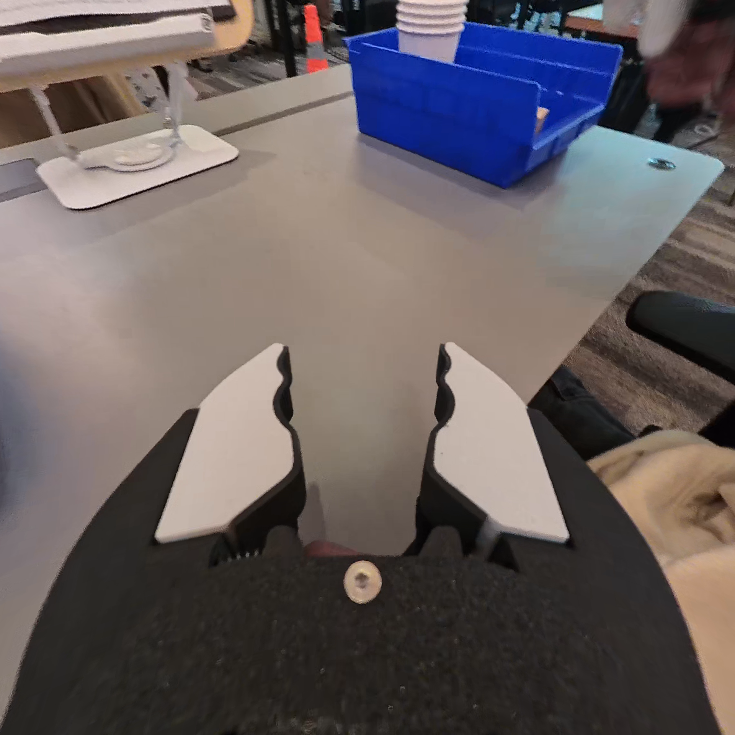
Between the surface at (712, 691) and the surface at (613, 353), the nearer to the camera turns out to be the surface at (712, 691).
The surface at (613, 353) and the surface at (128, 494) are 1.468 m apart.
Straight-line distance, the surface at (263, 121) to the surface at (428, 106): 0.305 m.
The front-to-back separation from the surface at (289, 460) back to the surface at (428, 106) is 0.311 m.
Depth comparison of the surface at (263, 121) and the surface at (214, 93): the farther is the surface at (214, 93).
